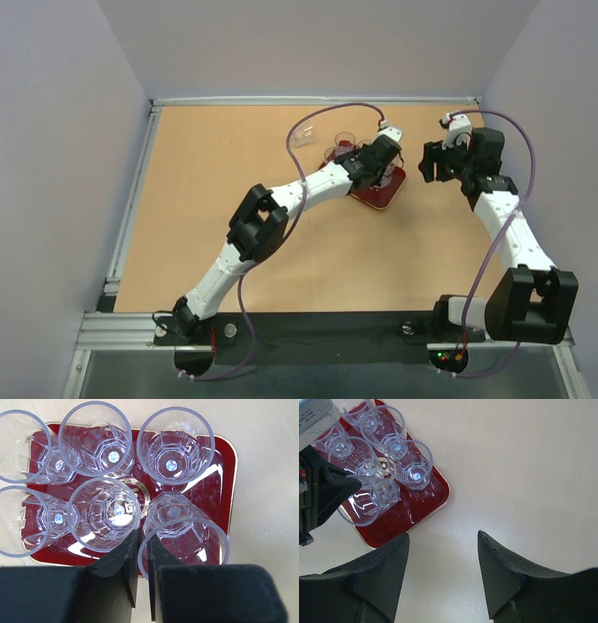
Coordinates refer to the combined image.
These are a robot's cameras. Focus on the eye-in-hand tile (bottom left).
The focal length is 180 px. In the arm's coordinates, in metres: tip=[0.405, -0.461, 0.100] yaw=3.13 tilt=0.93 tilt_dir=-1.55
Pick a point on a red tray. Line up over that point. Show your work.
Red tray: pixel (224, 511)
Where the gripper would land: (143, 533)
Offset right in the image ≈ 0.086 m
Offset up in the image ≈ 0.020 m
Image right, in the arm's axes = (cos(yaw), sin(yaw)) = (cos(3.13), sin(3.13)) = (-1.000, 0.012)
Image up, in the arm's axes = (-sin(yaw), cos(yaw)) = (-0.012, -1.000)
Move = offset right × image right + offset up × image up = 0.086 × (-1.000, 0.012) + 0.020 × (-0.012, -1.000) = (-0.086, -0.019) m
Target = tip + move = (0.405, -0.461) + (-0.086, -0.019) = (0.319, -0.480) m
Length of the move = √((-0.086)² + (-0.019)²) = 0.088 m
Already lined up (within 0.02 m)? 0.088 ≥ 0.02, so no
